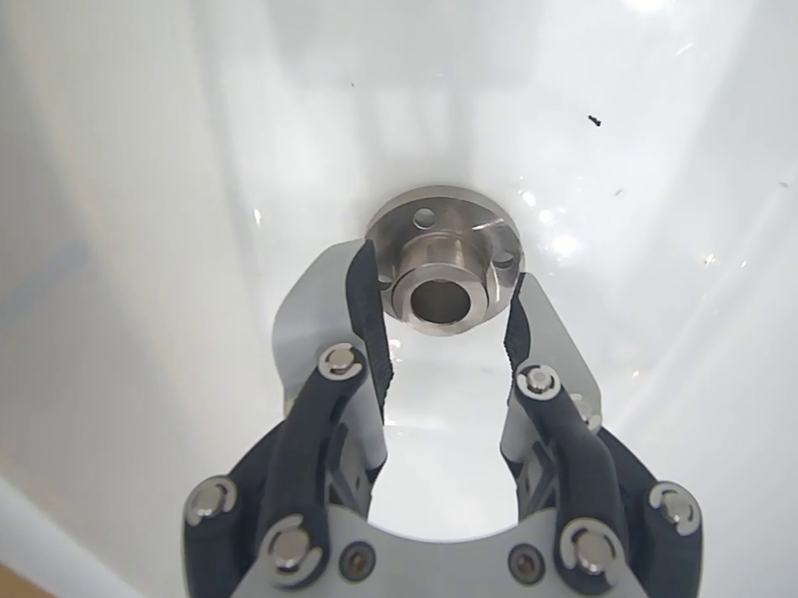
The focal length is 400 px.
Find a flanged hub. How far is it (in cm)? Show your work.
Location: (440, 254)
Opposite edges: (430, 186), (465, 331)
Apparent span = √((465 - 430)² + (331 - 186)²) = 149 px
Actual span ≈ 4.9 cm
Distance = focal length · actual span / apparent span = 400 · 4.9 / 149 = 13.2 cm
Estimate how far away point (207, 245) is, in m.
0.14
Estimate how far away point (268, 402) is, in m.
0.20
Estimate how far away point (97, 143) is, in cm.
11.9
